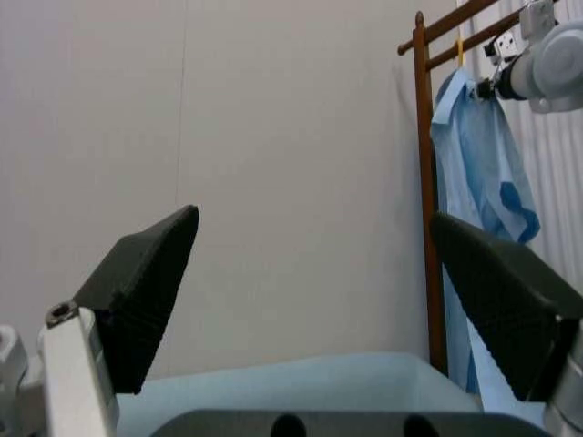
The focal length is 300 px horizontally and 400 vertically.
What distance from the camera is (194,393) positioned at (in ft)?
1.81

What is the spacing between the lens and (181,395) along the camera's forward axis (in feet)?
1.78

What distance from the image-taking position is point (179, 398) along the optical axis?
0.54 m

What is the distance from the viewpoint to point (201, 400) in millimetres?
553

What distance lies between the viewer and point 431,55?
945 mm

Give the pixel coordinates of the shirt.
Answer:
(479, 182)
